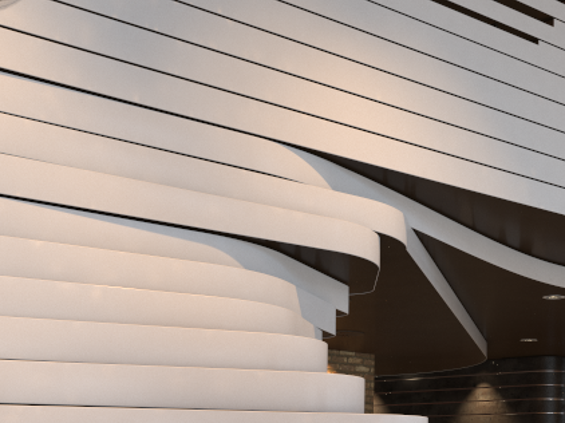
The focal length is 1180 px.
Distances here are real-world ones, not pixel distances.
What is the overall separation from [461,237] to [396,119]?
1522 millimetres

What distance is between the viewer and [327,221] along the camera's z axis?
6245 millimetres

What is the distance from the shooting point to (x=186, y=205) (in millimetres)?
5716

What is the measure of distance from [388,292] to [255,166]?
9.81ft

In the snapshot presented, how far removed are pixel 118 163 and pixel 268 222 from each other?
2.75ft

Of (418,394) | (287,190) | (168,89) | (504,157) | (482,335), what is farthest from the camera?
(418,394)

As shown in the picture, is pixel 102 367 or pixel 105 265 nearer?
pixel 102 367

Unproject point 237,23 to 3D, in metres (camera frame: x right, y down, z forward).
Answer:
(-0.22, -0.91, 6.18)

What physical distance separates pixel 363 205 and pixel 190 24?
1357mm

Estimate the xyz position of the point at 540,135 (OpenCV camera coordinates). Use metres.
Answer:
(1.64, -0.47, 7.70)

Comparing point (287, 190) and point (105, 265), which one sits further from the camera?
point (287, 190)

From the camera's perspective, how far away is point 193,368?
15.8 feet

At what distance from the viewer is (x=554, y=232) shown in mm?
8345

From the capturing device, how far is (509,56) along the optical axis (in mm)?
7595

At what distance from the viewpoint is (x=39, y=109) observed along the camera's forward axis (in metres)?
5.39

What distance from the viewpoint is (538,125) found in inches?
303

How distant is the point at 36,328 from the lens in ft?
15.7

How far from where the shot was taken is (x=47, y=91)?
5.42m

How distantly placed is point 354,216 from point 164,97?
51.3 inches

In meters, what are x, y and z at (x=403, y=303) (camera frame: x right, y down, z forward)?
(0.96, 0.71, 9.38)

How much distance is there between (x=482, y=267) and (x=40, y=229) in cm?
431

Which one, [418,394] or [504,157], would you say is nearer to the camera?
[504,157]

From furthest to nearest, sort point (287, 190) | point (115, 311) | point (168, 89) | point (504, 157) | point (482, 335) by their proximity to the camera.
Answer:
point (482, 335) → point (504, 157) → point (287, 190) → point (168, 89) → point (115, 311)
